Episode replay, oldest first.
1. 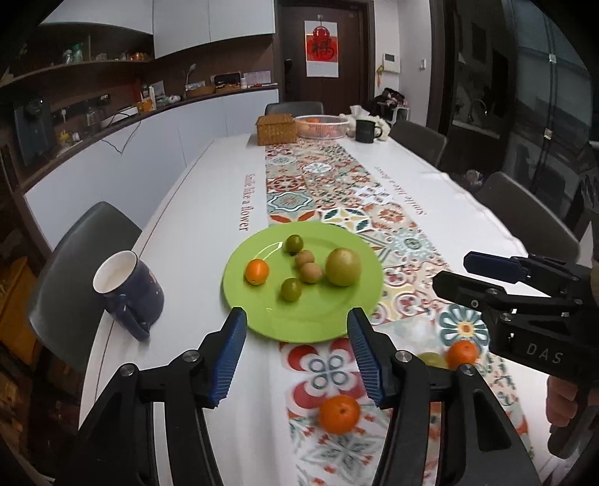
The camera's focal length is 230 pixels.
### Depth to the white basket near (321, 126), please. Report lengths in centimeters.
85.0 cm

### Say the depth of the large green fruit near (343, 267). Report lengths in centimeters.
28.1 cm

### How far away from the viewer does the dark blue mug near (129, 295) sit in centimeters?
22.0 cm

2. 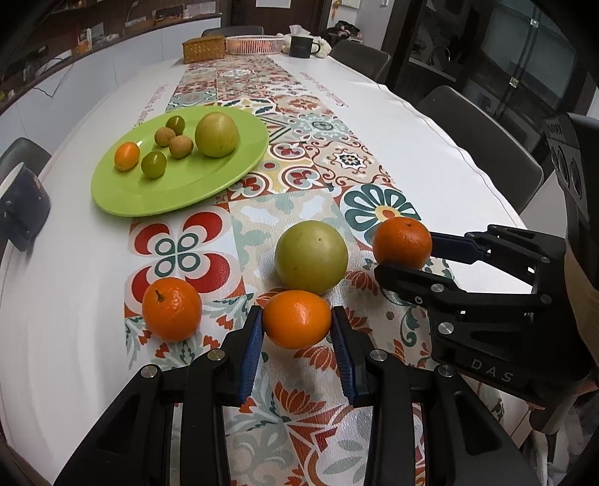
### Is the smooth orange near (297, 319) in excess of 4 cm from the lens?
Yes

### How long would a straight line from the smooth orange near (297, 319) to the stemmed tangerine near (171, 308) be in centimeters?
7.1 cm

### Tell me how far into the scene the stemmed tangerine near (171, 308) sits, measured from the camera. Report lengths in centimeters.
11.3 cm

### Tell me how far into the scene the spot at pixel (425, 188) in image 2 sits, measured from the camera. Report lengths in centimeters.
25.5 cm

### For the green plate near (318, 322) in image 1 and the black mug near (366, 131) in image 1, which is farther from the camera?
The black mug

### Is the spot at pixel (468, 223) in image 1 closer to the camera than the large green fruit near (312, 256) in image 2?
No

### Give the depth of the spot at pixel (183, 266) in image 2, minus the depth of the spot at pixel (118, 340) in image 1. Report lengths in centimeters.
-8.0 cm

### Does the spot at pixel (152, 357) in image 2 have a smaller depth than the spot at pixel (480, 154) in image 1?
Yes

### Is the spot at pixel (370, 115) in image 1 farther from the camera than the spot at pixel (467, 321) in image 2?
Yes

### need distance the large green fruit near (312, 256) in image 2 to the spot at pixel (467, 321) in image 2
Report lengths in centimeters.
9.3 cm

